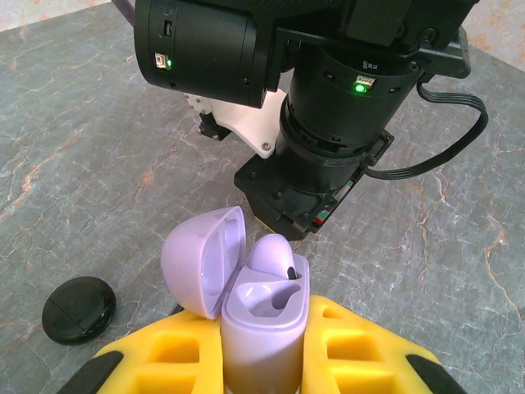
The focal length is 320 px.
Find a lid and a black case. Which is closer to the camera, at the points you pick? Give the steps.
Lid: at (201, 258), depth ≈ 6.9 cm
Black case: at (79, 309), depth ≈ 23.1 cm
Compare the depths: 6.9 < 23.1
Closer to the camera: lid
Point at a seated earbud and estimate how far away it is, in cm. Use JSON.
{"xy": [273, 254], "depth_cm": 9.0}
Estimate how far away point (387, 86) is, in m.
0.131
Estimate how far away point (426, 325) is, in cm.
26.6
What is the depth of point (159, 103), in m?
0.389
